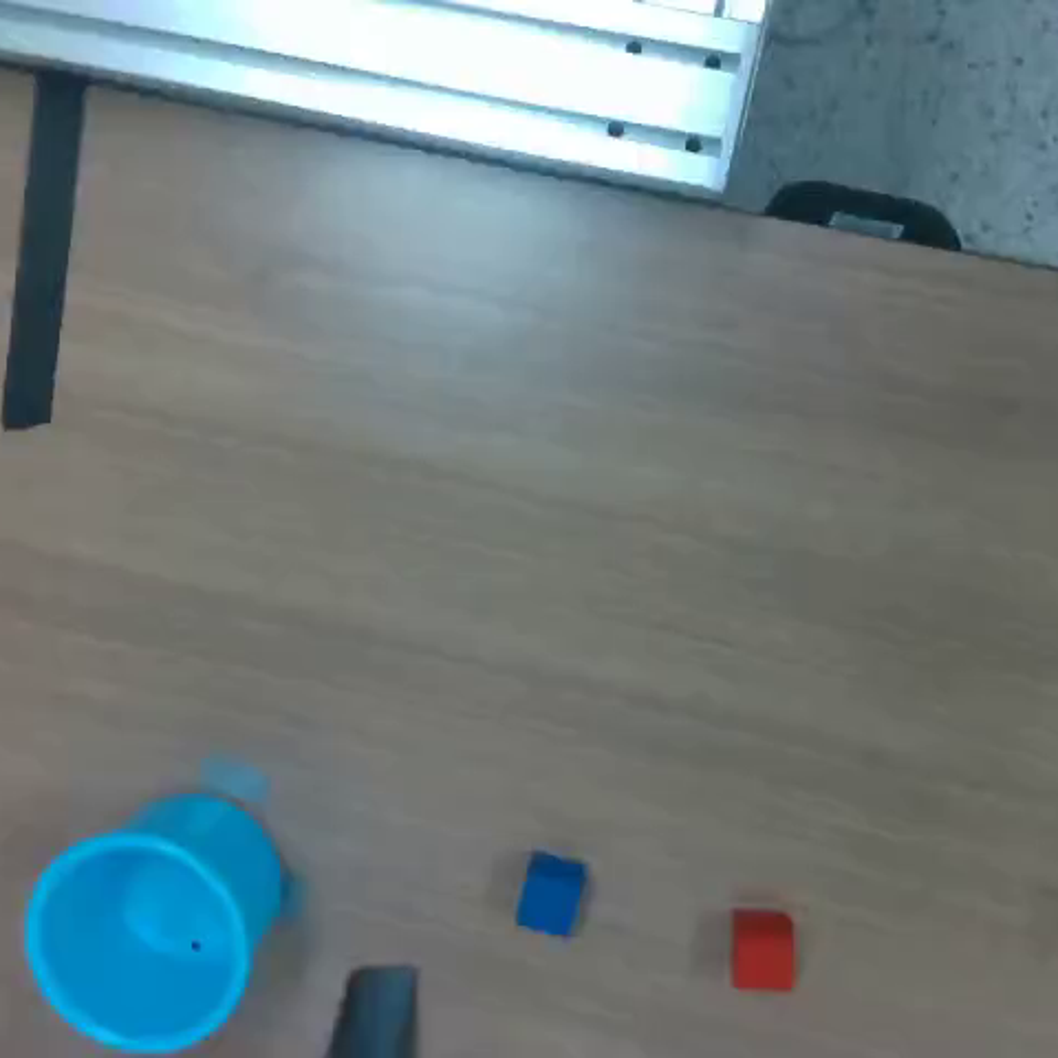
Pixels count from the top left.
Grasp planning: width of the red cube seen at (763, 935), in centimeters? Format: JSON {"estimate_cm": 3}
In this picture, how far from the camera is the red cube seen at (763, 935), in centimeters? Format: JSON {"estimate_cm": 59}
